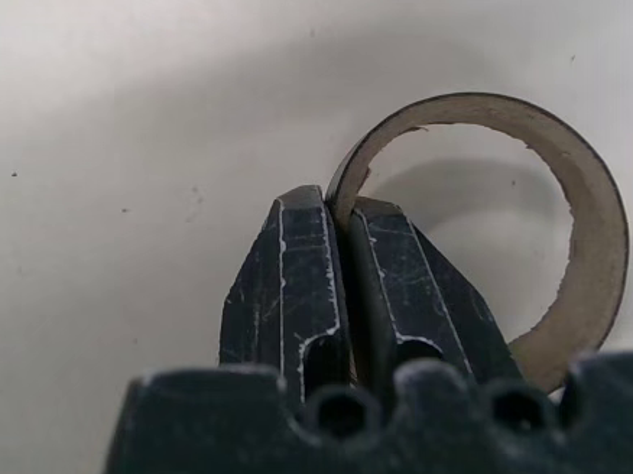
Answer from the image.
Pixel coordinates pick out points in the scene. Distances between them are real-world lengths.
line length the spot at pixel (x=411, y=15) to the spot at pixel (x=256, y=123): 4 cm
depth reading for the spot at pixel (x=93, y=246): 11 cm
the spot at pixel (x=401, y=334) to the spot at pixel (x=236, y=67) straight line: 7 cm
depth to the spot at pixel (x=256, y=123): 12 cm
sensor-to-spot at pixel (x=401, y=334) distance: 7 cm
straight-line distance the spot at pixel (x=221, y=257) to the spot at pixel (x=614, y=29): 9 cm
